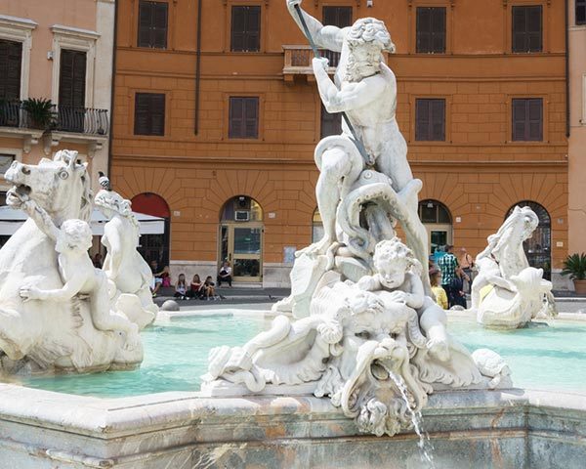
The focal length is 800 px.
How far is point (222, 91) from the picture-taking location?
27.5m

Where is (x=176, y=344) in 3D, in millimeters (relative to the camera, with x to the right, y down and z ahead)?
(-877, 825, 6031)

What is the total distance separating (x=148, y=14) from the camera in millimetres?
27516

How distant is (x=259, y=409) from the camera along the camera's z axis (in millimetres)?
2992

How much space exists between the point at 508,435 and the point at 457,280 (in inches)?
364

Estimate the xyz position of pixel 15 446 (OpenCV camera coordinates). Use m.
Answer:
(-1.03, 0.78, 2.97)

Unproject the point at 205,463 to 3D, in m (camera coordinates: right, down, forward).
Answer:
(-0.33, 0.85, 2.99)

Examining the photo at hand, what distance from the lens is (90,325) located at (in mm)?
3975

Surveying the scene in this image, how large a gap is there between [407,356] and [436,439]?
383mm

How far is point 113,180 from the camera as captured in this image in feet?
87.9

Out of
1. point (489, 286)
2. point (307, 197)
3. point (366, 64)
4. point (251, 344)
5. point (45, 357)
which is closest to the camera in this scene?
point (251, 344)

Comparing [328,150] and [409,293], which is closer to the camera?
[409,293]

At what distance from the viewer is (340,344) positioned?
3.18m

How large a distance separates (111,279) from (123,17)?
2282 cm

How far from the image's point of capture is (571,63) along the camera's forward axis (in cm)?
2683

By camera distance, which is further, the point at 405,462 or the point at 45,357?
the point at 45,357

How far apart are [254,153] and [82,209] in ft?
76.6

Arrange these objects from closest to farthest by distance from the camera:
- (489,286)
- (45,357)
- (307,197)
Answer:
1. (45,357)
2. (489,286)
3. (307,197)

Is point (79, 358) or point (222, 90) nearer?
point (79, 358)

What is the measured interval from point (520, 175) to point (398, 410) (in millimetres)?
24956

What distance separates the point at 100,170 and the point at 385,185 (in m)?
21.7

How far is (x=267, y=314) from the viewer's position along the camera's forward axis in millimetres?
8141

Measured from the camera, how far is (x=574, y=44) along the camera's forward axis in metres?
26.9
